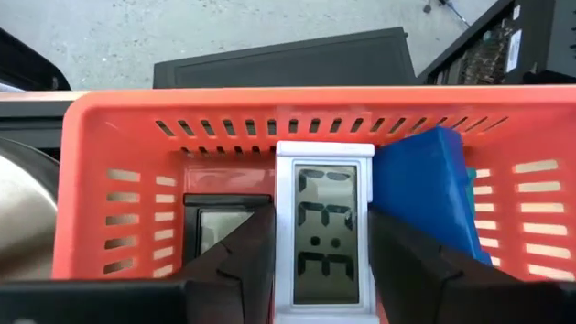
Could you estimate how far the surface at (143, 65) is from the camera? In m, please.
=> Close to 1.015 m.
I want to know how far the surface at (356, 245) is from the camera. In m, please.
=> Maybe 0.095 m.
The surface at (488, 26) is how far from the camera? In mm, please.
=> Estimated at 659 mm.
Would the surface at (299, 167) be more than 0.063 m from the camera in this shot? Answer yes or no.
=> Yes
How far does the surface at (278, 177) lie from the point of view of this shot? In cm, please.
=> Its depth is about 9.8 cm.
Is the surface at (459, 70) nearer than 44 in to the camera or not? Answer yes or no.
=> Yes
